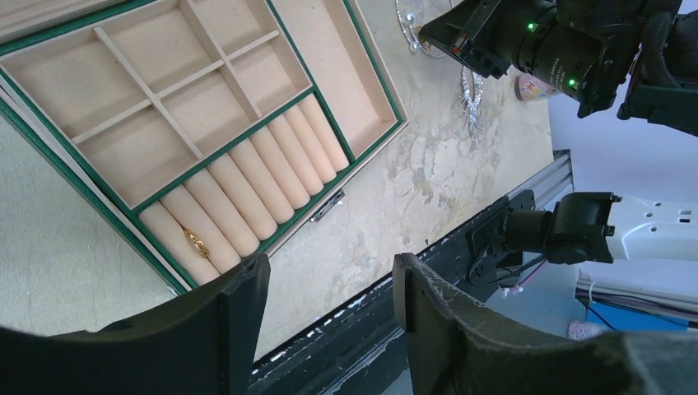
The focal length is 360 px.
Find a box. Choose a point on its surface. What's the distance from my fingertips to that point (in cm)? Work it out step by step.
Where the fingertips would meet: at (335, 260), depth ≈ 14.8 cm
Box: at (207, 109), depth ≈ 22.4 cm
Ahead = object depth - fingertip depth = 22.4 - 14.8 = 7.6 cm
Right of the fingertips ≈ -8.6 cm
Down from the fingertips ≈ -8.3 cm
Distance = √(ahead² + right² + down²) = √(7.6² + (-8.6)² + (-8.3)²) = 14.2 cm
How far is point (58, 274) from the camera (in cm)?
21.0
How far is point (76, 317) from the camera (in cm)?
21.6
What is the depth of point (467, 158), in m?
0.489
